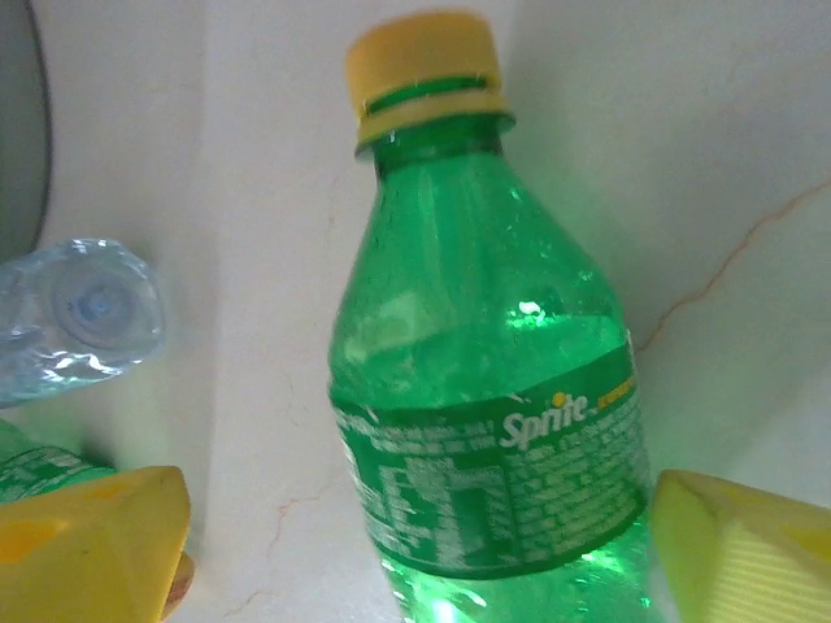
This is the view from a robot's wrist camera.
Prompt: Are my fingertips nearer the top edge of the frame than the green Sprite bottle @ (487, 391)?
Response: no

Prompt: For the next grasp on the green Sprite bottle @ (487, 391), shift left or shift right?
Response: right

